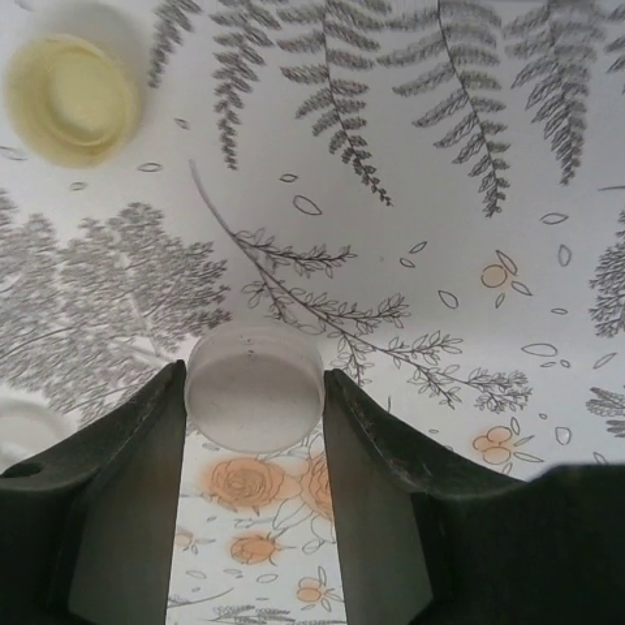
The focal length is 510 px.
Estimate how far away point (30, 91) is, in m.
0.127
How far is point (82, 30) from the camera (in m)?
0.123
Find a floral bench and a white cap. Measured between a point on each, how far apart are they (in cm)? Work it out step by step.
Floral bench: pixel (468, 156), depth ≈ 13.3 cm
White cap: pixel (254, 397), depth ≈ 13.7 cm
Offset across the image ≈ 8.4 cm
Depth offset = 13.7 − 13.3 = 0.4 cm
Distance = √(offset across the image² + depth offset²) = √(8.4² + 0.4²) = 8.4 cm
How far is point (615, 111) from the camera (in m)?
0.126
